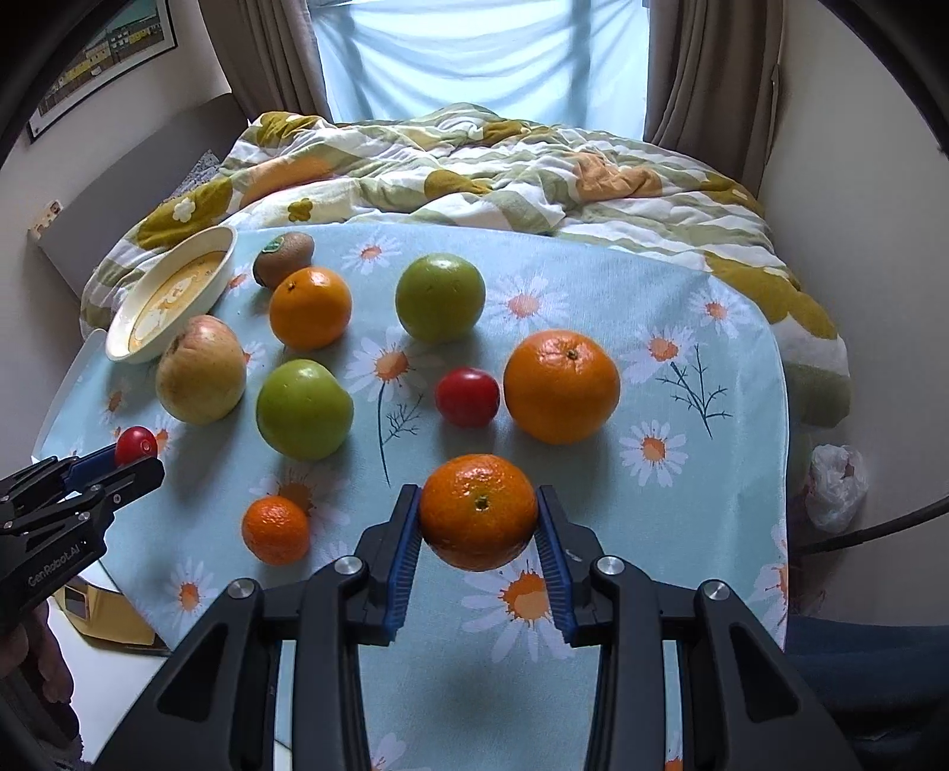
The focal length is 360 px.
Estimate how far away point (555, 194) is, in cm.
61.3
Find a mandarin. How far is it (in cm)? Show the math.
Location: (561, 381)
Endpoints: (518, 345), (600, 427)
Span in pixels = √((600 − 518)² + (427 − 345)²) = 116 px
True span ≈ 5.6 cm
Depth = focal length × true span / span in pixels = 360 × 5.6 / 116 = 17.4 cm
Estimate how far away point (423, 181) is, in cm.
63.9
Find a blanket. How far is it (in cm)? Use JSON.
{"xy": [462, 164], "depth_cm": 78.9}
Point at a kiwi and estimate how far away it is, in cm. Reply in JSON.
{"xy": [288, 252], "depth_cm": 26.3}
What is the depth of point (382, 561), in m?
0.08
